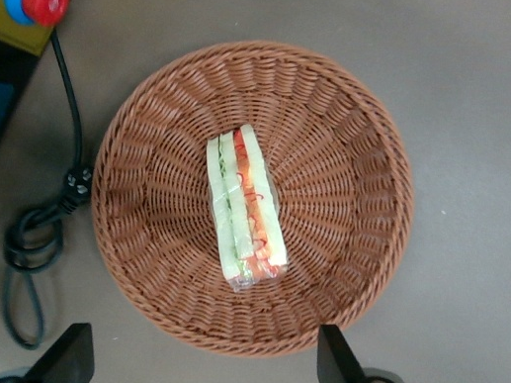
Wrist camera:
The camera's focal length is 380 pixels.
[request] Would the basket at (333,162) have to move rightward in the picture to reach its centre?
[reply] no
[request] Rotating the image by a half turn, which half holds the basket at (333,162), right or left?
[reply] left
